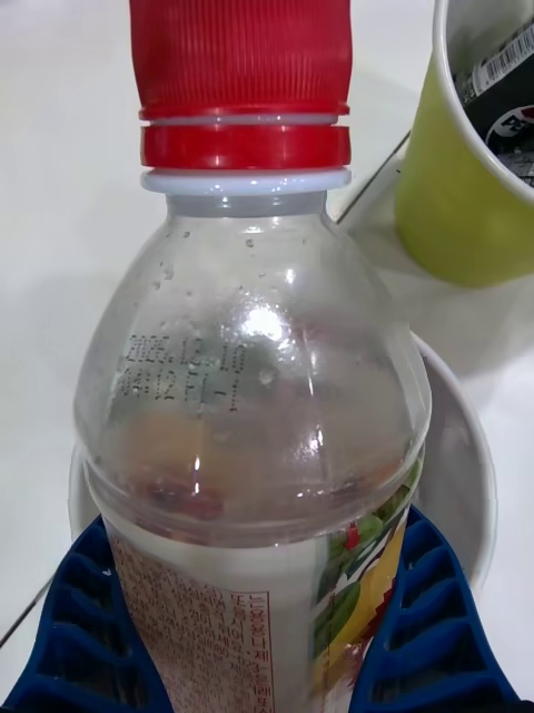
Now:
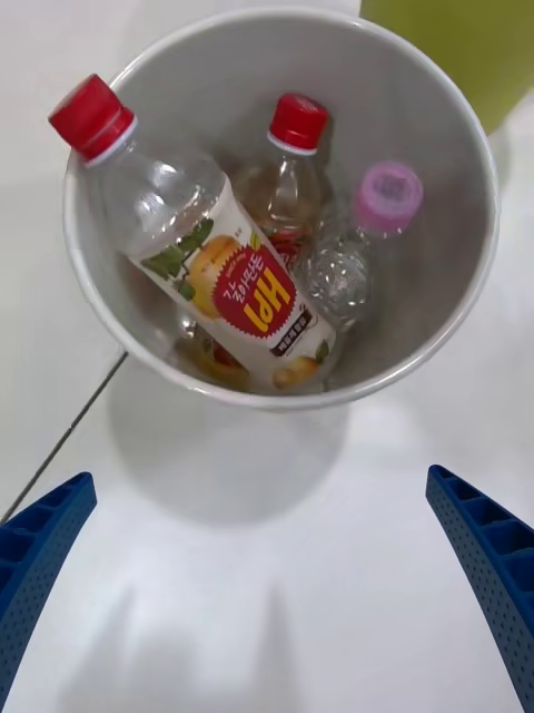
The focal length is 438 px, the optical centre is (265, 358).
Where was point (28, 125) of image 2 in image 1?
[63, 215]
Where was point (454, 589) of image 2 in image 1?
out of view
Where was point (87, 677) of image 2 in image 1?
out of view
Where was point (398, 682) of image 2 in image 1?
out of view
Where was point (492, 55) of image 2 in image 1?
out of view
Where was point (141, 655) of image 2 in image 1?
out of view
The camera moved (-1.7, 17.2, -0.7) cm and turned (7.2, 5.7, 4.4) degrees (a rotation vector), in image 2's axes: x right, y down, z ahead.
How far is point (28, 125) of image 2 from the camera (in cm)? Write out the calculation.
In image 1: (63, 215)
Lens distortion: small
Without the rotation = (63, 215) rotated by (-7.2, -5.7, -4.4) degrees = (6, 286)
Parallax in y = 286 − 125 = 161 px
Pixels from centre = 286 − 358 = -72 px
Depth = (focal length × move down − pixels from centre × move ahead) / parallax = (438 × 17.2 − (-72) × (-0.7)) / 161 = (7533.6 − 50.4) / 161 = 7483.2 / 161 = 46.5 cm
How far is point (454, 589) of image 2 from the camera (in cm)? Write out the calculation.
In image 1: out of view, so can't triangulate
Depth by eye ≈ 38.8 cm
